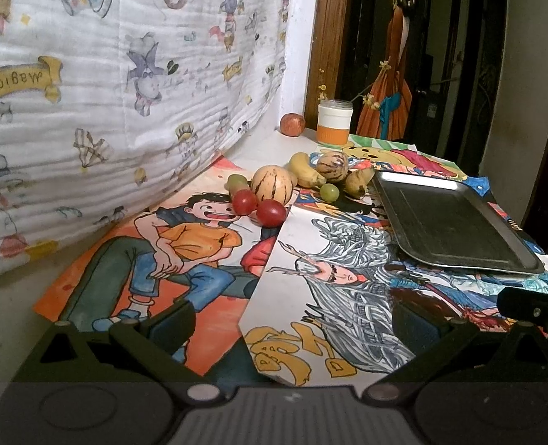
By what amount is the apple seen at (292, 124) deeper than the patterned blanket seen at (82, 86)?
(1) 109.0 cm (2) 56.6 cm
(2)
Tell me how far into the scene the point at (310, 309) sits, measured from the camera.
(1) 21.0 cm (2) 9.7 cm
(1)
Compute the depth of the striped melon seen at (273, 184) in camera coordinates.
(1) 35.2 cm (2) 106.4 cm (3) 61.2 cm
(1)
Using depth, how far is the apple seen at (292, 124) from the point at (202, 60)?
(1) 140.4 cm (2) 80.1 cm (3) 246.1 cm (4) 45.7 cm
(4)
